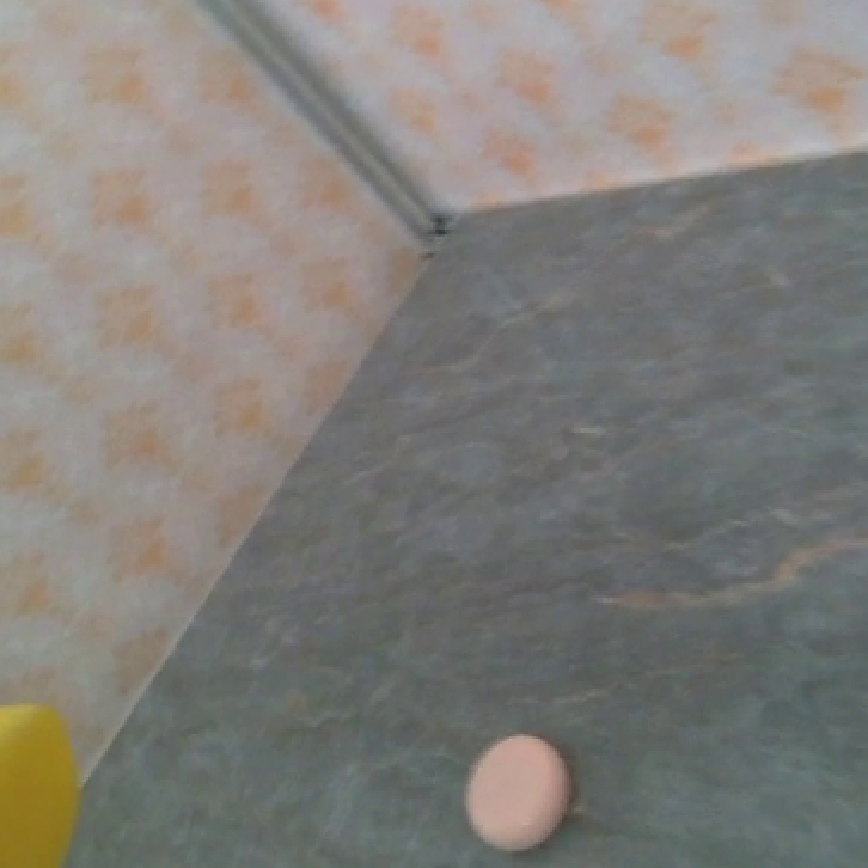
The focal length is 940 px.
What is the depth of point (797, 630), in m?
0.395
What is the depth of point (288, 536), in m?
0.696
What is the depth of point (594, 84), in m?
0.676
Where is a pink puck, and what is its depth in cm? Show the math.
Location: (517, 785)
Opposite edges: (477, 833), (557, 754)
Apparent size = √((557 - 477)² + (833 - 754)²) = 112 px
Real size ≈ 4.9 cm
Depth = focal length · real size / apparent size = 940 · 4.9 / 112 = 41.1 cm
